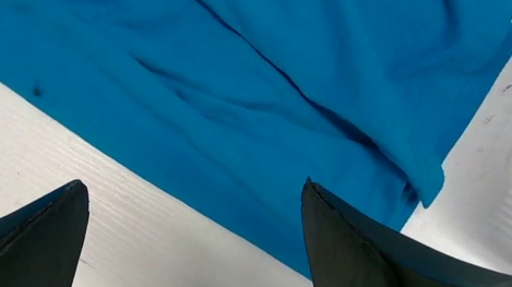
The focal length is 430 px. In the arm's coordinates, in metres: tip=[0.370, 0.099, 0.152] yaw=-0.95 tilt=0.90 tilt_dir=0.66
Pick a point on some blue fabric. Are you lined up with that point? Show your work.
Blue fabric: at (223, 28)
Going straight down, the gripper lands at: (214, 172)
Error right in the image ≈ 0.005 m
Error up in the image ≈ 0.095 m
Image right, in the arm's axes = (cos(yaw), sin(yaw)) = (cos(-0.95), sin(-0.95)) = (0.582, -0.813)
Image up, in the arm's axes = (-sin(yaw), cos(yaw)) = (0.813, 0.582)
Move = error right × image right + error up × image up = 0.005 × (0.582, -0.813) + 0.095 × (0.813, 0.582) = (0.080, 0.051) m
Goal = tip + move = (0.370, 0.099) + (0.080, 0.051) = (0.450, 0.150) m
Length of the move = √(0.080² + 0.051²) = 0.095 m
Lined up (within 0.02 m)? 0.095 ≥ 0.02, so no
